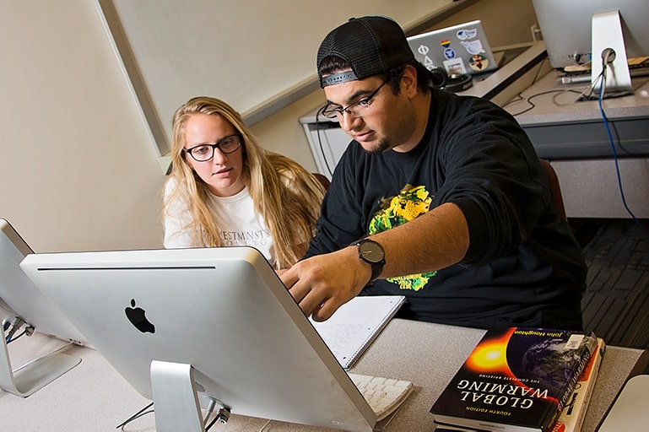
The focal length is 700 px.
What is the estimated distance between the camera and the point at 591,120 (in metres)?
2.53

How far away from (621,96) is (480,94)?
0.53 metres

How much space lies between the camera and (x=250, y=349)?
3.05 feet

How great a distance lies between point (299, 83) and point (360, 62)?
1843 millimetres

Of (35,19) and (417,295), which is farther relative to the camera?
(35,19)

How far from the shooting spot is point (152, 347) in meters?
1.04

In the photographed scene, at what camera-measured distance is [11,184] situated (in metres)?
2.24

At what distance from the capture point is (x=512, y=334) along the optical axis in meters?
1.18

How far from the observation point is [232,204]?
2154 mm

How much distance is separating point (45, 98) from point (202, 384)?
5.24 ft

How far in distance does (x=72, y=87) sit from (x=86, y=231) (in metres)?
0.50

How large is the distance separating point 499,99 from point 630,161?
587 mm

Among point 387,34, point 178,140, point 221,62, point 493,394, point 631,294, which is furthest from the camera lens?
point 221,62

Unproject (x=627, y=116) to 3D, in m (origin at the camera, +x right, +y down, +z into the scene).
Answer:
(1.06, -0.35, 2.45)

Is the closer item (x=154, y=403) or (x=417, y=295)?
(x=154, y=403)

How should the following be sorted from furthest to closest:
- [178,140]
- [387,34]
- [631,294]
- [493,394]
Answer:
[631,294] > [178,140] > [387,34] > [493,394]

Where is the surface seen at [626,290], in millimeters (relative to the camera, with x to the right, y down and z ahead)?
(1074, 265, 2484)

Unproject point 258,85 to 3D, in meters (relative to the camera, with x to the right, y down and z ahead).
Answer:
(-0.29, -0.58, 3.09)

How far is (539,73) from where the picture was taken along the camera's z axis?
3.21 metres

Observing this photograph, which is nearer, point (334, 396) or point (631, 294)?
point (334, 396)

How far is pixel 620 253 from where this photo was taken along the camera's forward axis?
2.75 meters

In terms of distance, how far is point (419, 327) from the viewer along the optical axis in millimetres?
1413

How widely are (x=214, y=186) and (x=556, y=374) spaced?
1.28 meters
